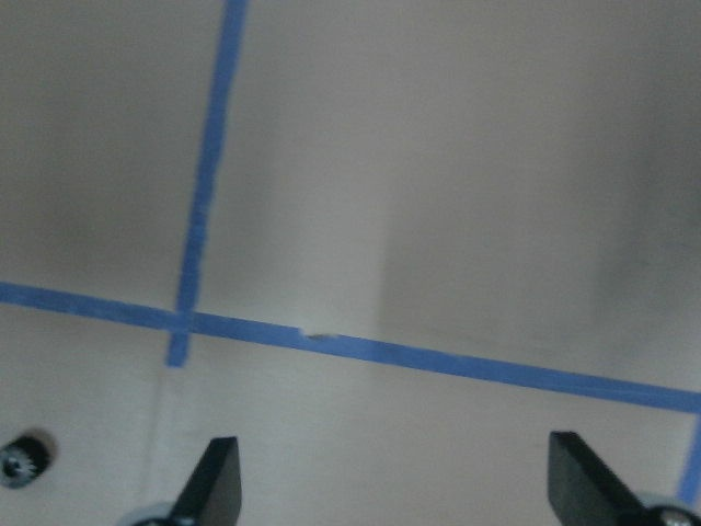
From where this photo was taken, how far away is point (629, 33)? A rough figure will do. 22 centimetres
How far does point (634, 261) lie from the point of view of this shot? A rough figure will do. 23 centimetres
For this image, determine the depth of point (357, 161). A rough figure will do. 23 centimetres
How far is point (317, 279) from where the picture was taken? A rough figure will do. 23 centimetres
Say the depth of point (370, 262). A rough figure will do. 23 centimetres
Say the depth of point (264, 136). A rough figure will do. 23 centimetres
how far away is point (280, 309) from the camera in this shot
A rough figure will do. 24 centimetres
